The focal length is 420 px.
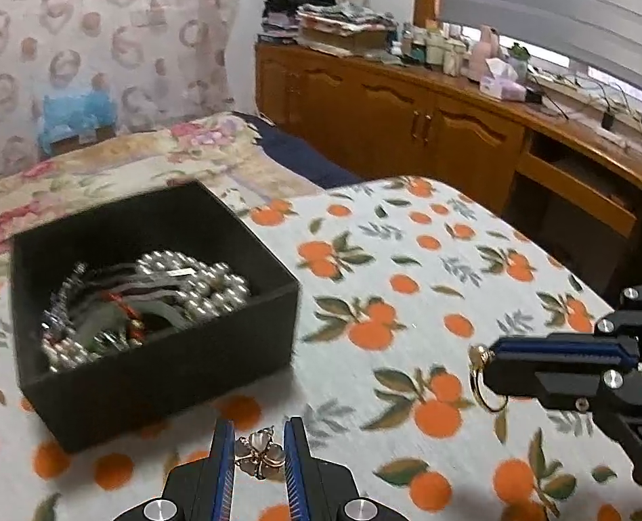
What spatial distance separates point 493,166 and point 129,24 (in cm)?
168.6

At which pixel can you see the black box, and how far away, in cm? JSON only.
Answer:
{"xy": [152, 300], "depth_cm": 21.5}

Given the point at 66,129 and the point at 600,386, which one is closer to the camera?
the point at 600,386

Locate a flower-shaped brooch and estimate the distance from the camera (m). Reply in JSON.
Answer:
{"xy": [259, 457], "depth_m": 0.118}

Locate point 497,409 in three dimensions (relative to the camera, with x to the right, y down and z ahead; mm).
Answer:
(102, 79, 209)

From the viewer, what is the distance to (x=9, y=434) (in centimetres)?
15.3

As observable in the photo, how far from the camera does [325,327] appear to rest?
0.806 ft

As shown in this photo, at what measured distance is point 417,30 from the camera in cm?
168.2

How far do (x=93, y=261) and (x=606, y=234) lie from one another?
4.869 feet

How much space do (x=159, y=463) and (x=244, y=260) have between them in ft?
0.39

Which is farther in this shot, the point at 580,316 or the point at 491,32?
the point at 491,32

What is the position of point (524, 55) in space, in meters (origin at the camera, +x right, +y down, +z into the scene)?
(0.805, -0.818, 1.339)

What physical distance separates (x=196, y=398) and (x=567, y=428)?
0.698 ft

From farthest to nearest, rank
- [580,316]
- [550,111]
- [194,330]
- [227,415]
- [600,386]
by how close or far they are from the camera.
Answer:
[550,111]
[580,316]
[227,415]
[194,330]
[600,386]

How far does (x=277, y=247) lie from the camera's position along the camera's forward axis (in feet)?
1.00

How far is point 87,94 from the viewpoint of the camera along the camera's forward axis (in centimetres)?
164.9

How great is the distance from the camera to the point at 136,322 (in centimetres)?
20.4

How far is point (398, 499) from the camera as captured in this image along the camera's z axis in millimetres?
162

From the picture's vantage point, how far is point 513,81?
50.29 inches
